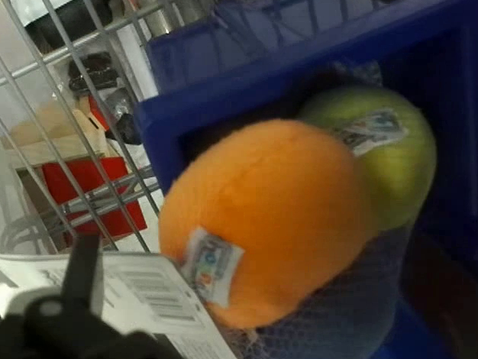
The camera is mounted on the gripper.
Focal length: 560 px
Q1. Of the two ends of the x-interval covering the yellow-green plush fruit @ (395, 162) and the orange plush fruit @ (272, 215), which, right or left, is set by the orange plush fruit @ (272, 215)? Answer in JSON.
A1. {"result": "left"}

Q2. A vertical partition drawn in the image halfway between the orange plush fruit @ (272, 215) and the yellow-green plush fruit @ (395, 162) splits the picture in two. Which part holds the yellow-green plush fruit @ (395, 162): left or right? Answer in JSON.
A2. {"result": "right"}

